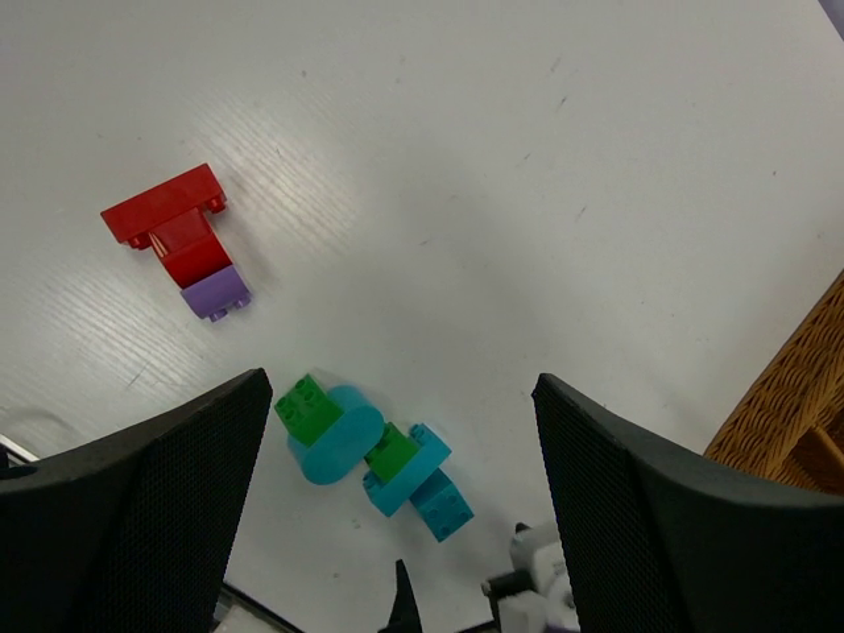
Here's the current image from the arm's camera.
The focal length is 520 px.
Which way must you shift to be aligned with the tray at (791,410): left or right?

right

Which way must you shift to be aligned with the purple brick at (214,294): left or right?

left

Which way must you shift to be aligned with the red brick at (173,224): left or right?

left

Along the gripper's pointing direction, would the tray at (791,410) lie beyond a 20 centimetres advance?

no

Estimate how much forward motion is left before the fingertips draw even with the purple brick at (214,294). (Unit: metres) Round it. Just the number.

0.11

